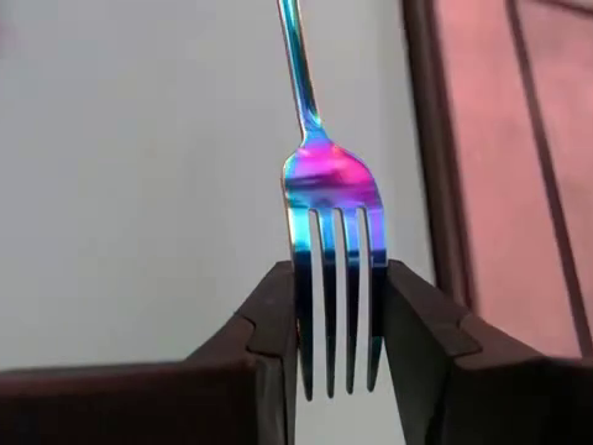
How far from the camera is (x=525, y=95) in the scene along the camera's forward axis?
1646 mm

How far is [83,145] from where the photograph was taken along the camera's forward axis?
22.0 centimetres

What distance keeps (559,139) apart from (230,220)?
1848 mm

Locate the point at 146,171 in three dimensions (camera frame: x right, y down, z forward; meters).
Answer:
(-0.086, -0.029, 0.229)

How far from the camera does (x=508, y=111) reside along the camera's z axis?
1590 millimetres

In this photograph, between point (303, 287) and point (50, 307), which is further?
point (50, 307)

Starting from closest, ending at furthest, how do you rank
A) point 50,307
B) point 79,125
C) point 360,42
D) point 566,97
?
point 50,307 < point 79,125 < point 360,42 < point 566,97

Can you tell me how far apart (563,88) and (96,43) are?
80.46 inches

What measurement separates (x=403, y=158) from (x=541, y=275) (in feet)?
4.709

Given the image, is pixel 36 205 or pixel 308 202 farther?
pixel 36 205

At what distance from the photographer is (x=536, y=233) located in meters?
1.489

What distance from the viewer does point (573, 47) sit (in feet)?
6.048

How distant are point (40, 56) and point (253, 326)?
0.770ft

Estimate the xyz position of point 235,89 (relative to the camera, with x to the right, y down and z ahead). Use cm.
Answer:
(-4.0, -8.6, 26.0)

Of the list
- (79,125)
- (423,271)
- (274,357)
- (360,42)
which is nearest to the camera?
(274,357)

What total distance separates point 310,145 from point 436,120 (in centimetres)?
22.4

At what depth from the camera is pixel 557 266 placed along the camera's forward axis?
1.487 metres

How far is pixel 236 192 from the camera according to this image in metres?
0.244

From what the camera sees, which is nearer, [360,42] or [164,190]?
[164,190]

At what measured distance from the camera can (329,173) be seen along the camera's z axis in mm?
107

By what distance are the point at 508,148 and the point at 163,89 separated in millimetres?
1589

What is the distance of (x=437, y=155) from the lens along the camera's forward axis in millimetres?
295

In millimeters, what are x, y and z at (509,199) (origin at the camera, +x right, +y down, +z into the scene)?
(790, -85, 1480)
